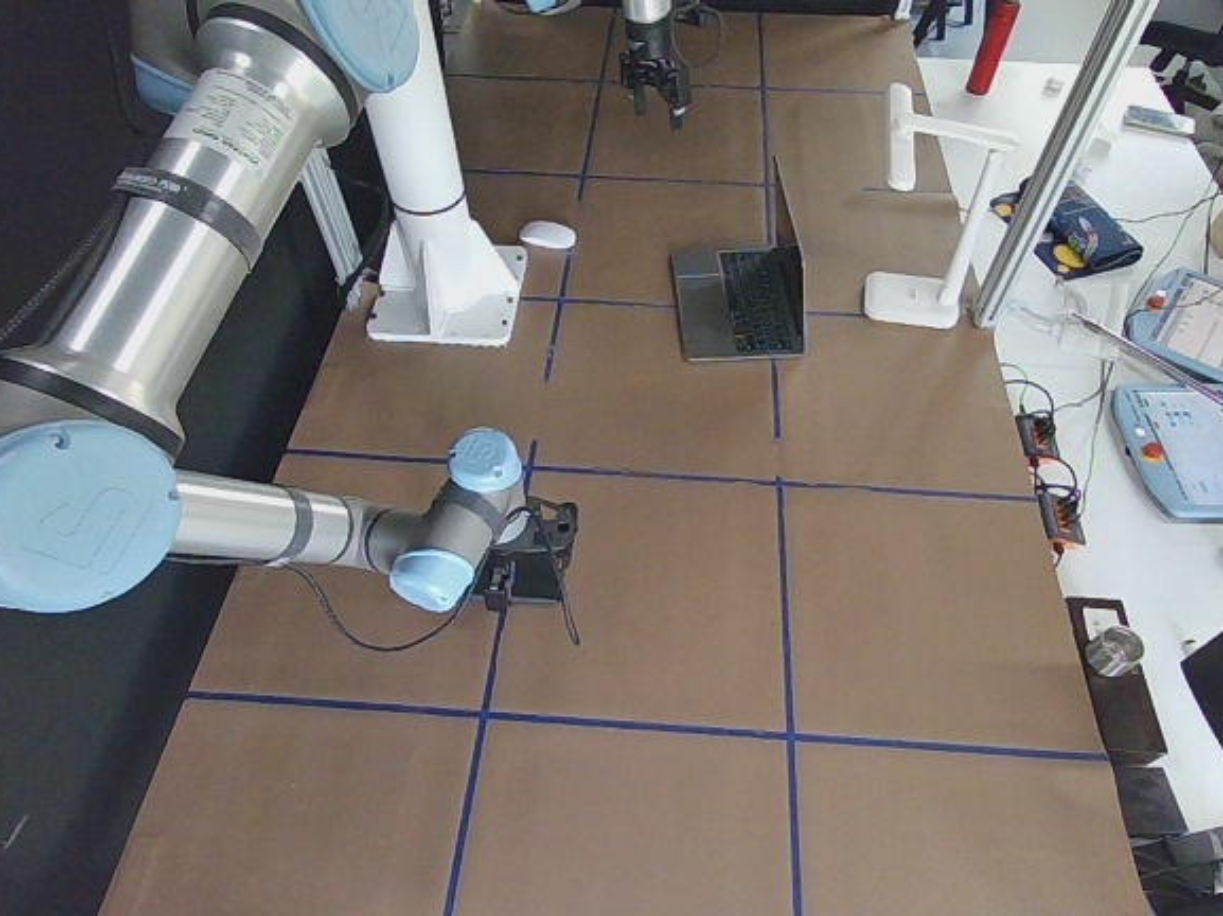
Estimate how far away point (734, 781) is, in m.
0.976
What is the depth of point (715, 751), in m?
0.996
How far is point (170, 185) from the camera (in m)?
0.514
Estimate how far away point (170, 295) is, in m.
0.507
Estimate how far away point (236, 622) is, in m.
1.099
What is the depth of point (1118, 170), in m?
1.909
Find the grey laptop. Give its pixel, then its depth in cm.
(734, 304), 146.6 cm
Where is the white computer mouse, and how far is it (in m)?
(539, 234), 1.567 m
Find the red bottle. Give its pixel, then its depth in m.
(997, 30), 2.006 m
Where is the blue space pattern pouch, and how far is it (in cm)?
(1079, 234), 172.5 cm
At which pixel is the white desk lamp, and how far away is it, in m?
(910, 300), 1.449 m
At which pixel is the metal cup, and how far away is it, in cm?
(1118, 649), 108.9 cm
